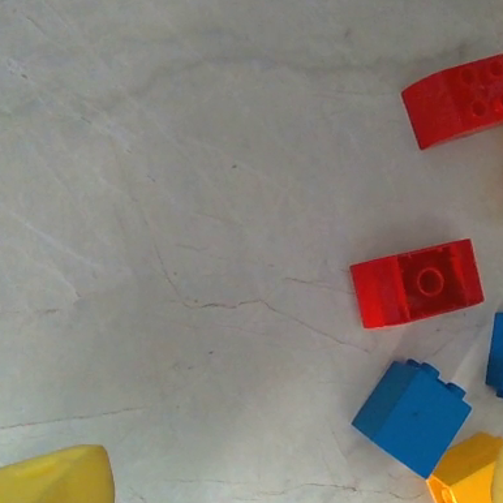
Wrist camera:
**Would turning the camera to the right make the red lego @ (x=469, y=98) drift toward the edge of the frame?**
No.

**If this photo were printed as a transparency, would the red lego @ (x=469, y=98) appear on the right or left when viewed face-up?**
Right.

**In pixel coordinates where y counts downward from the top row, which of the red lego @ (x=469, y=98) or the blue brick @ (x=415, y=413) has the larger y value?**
The blue brick.

